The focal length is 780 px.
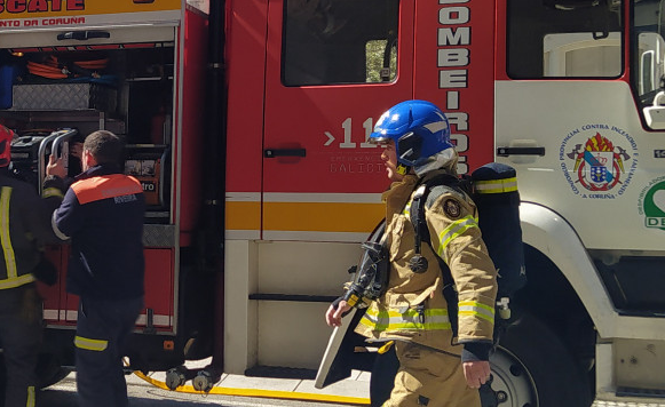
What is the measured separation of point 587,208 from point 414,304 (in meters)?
1.35

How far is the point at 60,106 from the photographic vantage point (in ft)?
15.7

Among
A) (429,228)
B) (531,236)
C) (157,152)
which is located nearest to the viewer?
(429,228)

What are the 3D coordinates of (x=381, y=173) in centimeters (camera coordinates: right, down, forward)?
(26, -16, 419)

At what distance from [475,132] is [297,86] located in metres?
1.02

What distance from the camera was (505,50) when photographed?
407 centimetres

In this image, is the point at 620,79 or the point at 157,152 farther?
the point at 157,152

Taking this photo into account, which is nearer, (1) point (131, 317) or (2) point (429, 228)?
(2) point (429, 228)

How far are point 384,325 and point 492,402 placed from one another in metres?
1.13

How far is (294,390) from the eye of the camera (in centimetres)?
658

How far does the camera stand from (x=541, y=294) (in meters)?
4.13

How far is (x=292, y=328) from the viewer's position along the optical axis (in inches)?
174

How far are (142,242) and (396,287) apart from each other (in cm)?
178

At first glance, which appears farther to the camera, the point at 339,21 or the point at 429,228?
the point at 339,21

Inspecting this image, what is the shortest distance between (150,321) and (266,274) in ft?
2.35

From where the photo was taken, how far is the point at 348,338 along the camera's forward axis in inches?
165

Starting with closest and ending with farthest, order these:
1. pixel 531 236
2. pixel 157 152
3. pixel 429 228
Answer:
pixel 429 228
pixel 531 236
pixel 157 152

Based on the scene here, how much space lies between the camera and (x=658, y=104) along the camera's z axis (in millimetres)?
3785

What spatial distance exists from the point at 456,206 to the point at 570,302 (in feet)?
4.84

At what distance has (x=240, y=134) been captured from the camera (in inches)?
174

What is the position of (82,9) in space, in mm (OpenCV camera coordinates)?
(-1454, -1131, 4565)

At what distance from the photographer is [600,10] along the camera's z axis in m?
4.00

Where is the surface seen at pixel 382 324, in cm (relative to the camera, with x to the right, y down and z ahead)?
(21, 49, 322)
